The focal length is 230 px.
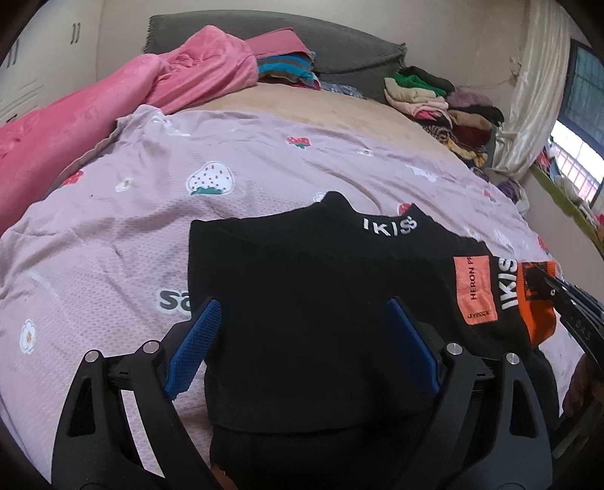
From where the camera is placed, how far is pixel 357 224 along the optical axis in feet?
0.841

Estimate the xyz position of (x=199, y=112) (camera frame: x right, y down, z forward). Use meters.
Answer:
(-0.240, -0.299, 0.448)

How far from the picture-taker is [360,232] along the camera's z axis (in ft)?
0.816

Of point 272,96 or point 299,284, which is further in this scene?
point 272,96

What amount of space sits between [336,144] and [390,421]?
496 mm

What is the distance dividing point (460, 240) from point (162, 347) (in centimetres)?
37.5

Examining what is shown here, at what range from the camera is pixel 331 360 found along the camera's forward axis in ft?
0.465

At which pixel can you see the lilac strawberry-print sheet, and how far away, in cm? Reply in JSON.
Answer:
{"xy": [113, 234], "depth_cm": 16.7}

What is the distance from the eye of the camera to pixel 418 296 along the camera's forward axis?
195 mm

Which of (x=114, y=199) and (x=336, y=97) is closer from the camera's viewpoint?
(x=114, y=199)

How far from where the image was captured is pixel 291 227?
0.735 feet

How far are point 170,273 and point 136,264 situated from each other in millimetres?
34

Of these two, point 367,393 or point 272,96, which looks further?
point 272,96

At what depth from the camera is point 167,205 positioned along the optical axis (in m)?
0.203

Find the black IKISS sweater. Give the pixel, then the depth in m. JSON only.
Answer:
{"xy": [302, 320], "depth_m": 0.158}

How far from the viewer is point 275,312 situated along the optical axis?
0.158 meters

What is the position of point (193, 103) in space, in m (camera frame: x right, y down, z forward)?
(-0.363, -0.462, 0.623)

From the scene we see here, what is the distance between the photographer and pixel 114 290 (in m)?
0.145

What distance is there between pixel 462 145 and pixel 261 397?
6.399 ft
